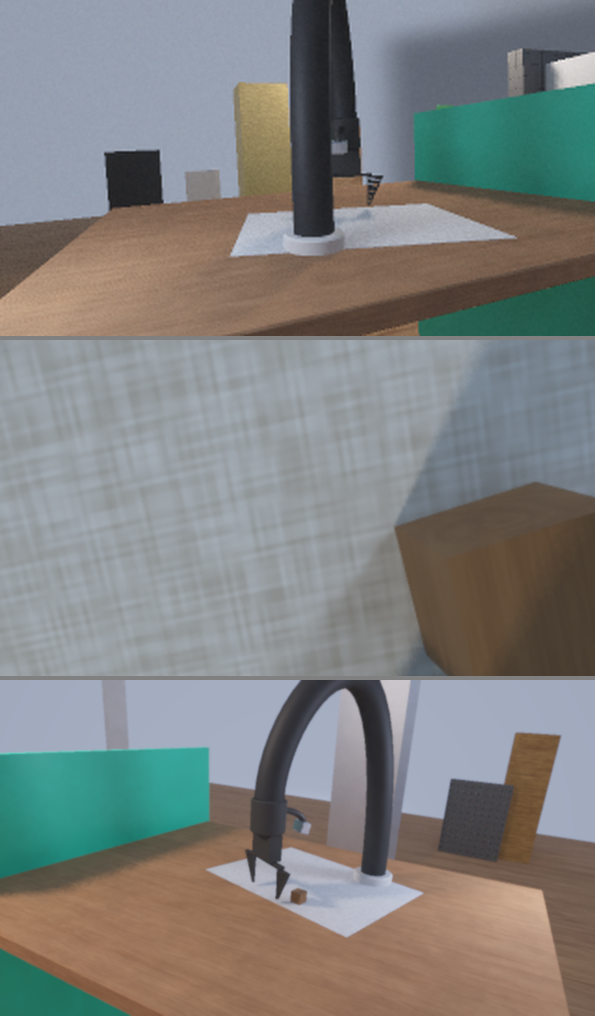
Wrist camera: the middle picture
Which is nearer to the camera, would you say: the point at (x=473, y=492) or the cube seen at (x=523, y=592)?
the cube seen at (x=523, y=592)

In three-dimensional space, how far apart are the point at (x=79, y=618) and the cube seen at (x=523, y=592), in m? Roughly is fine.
0.07m

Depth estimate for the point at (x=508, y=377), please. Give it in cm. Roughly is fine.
13cm

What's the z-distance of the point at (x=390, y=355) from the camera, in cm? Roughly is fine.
13cm

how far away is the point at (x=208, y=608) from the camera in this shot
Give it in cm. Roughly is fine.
13cm

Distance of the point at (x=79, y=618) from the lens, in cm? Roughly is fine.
13cm

